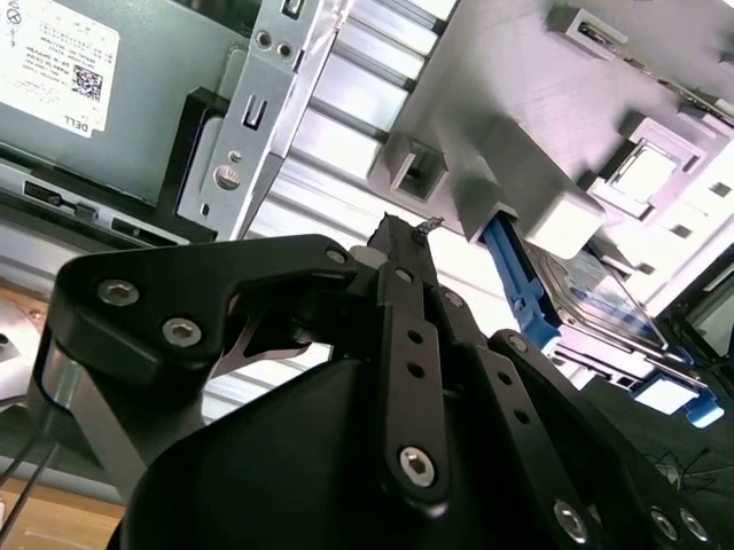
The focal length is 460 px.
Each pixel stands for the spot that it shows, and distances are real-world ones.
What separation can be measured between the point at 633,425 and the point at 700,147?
1666 mm

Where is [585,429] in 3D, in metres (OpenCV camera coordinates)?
(0.047, 0.034, 0.096)

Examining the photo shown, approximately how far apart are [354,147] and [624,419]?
5.702 ft

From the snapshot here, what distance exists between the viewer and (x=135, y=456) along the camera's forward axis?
65 millimetres

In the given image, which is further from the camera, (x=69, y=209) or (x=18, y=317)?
(x=18, y=317)

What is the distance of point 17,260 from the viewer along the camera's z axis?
391mm

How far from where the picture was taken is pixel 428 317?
0.396 ft

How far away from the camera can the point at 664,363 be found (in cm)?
23.8

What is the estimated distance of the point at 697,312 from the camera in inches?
50.42

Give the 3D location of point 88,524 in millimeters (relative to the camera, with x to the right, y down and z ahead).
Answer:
(-715, 651, 1159)

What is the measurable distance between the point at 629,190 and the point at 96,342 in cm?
35.4

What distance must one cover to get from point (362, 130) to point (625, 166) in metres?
0.188

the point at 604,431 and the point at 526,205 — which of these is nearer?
the point at 604,431

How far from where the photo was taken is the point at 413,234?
15.4cm

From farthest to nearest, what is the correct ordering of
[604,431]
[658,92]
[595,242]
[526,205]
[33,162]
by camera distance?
[595,242] > [658,92] > [526,205] > [33,162] > [604,431]

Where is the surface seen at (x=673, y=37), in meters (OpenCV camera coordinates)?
(0.195, -0.149, 0.284)

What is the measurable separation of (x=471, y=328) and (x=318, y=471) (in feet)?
0.210

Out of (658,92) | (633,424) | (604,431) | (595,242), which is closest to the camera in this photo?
(604,431)

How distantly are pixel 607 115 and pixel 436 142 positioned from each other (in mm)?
118

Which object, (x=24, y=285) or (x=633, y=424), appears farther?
(x=633, y=424)

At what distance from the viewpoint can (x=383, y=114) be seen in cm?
32.0

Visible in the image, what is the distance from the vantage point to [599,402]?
1602 millimetres

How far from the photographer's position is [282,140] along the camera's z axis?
1.049ft
